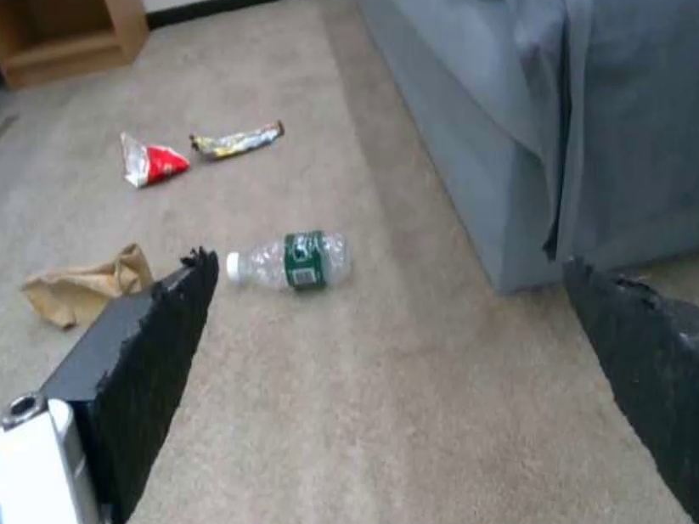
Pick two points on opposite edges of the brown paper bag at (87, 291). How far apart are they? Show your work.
True size ≈ 17.7 cm
Endpoints: (33, 309), (149, 271)
Size in the image = √((149 − 33)² + (309 − 271)²) = 122 px
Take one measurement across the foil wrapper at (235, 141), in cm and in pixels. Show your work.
True size ≈ 18.8 cm
Endpoints: (195, 148), (282, 135)
Size in the image = √((282 − 195)² + (148 − 135)²) = 88 px
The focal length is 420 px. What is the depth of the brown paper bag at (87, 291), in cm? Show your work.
Distance from the camera = focal length × true size ÷ size in the image = 420 × 17.7 ÷ 122 = 60.9 cm
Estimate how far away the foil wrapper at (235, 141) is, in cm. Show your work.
Distance from the camera = focal length × true size ÷ size in the image = 420 × 18.8 ÷ 88 = 89.7 cm
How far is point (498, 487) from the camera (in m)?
0.40
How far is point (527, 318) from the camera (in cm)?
52.6
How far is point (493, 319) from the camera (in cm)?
53.3
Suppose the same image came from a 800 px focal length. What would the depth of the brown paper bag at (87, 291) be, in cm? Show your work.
Distance from the camera = focal length × true size ÷ size in the image = 800 × 17.7 ÷ 122 = 116.1 cm
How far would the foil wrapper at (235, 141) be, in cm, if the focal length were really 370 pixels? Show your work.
Distance from the camera = focal length × true size ÷ size in the image = 370 × 18.8 ÷ 88 = 79.0 cm
